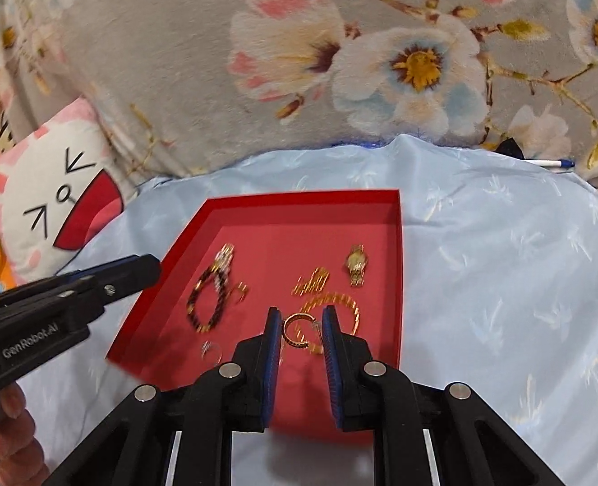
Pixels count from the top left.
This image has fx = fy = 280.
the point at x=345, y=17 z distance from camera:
0.25 m
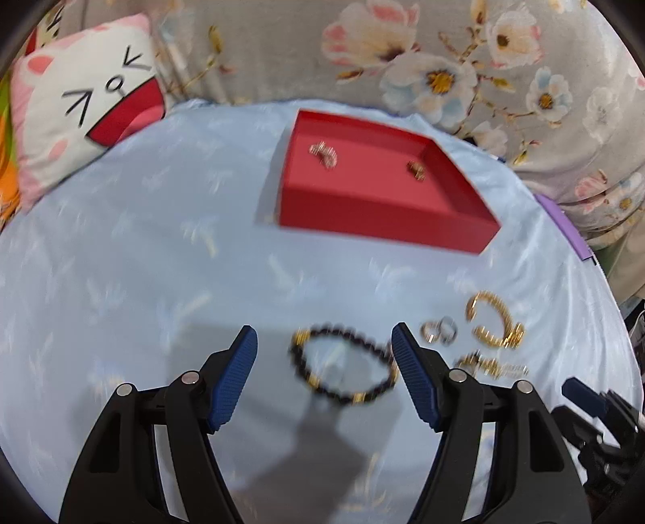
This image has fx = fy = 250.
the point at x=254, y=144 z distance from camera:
0.33 m
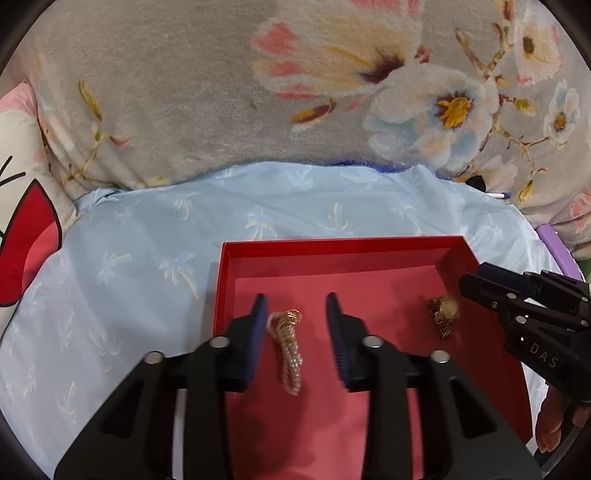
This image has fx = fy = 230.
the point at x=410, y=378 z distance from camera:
0.06 m
